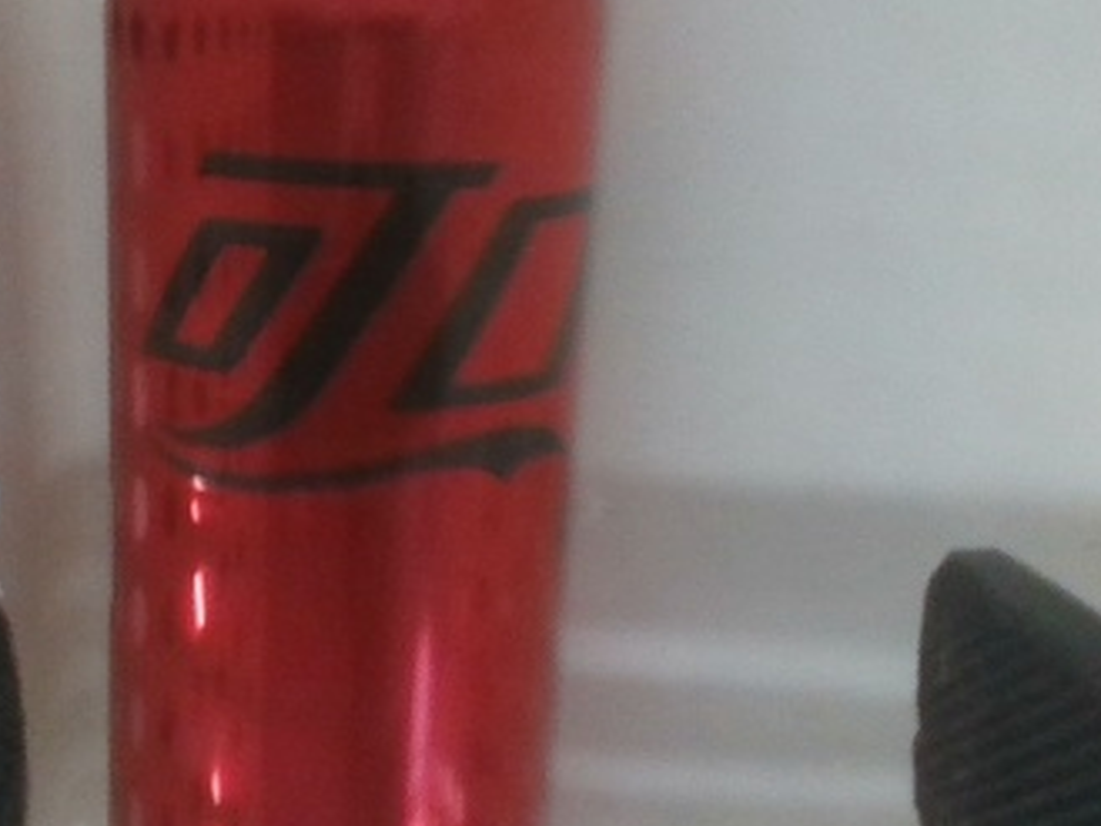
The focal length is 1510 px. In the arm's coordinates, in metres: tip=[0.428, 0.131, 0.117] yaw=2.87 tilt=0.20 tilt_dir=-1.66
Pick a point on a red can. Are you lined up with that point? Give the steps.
Red can: at (349, 35)
Going straight down, the gripper lands at: (483, 502)
Offset right in the picture ≈ -0.012 m
Offset up in the picture ≈ 0.052 m
Picture right, in the arm's axes = (cos(yaw), sin(yaw)) = (cos(2.87), sin(2.87)) = (-0.963, 0.268)
Picture up, in the arm's axes = (-sin(yaw), cos(yaw)) = (-0.268, -0.963)
Move = offset right * picture right + offset up * picture up = -0.012 * (-0.963, 0.268) + 0.052 * (-0.268, -0.963) = (-0.002, -0.053) m
Target = tip + move = (0.428, 0.131) + (-0.002, -0.053) = (0.426, 0.078) m
Length of the move = sqrt((-0.002)^2 + (-0.053)^2) = 0.053 m
Lined up (within 0.02 m)? 0.053 >= 0.02, so no
